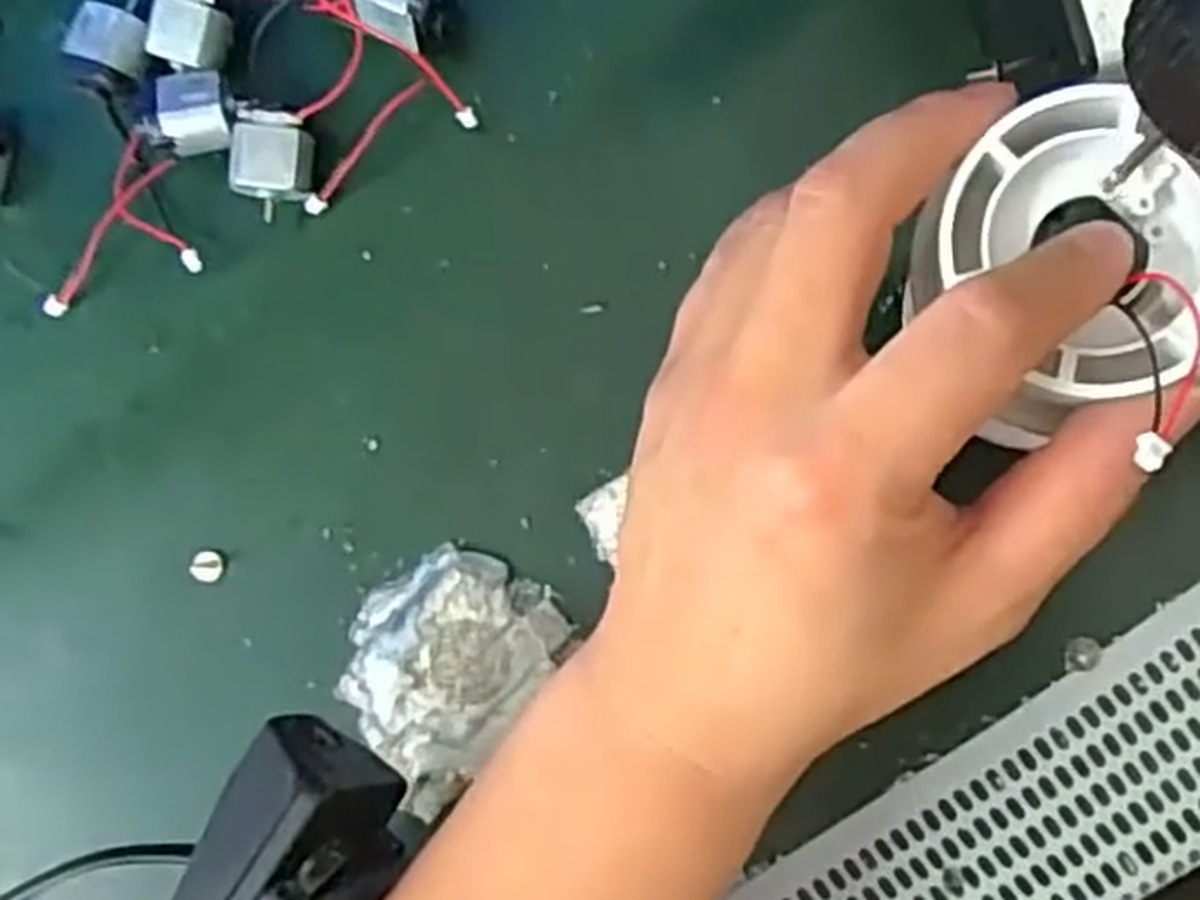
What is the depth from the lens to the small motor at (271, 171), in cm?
30.3
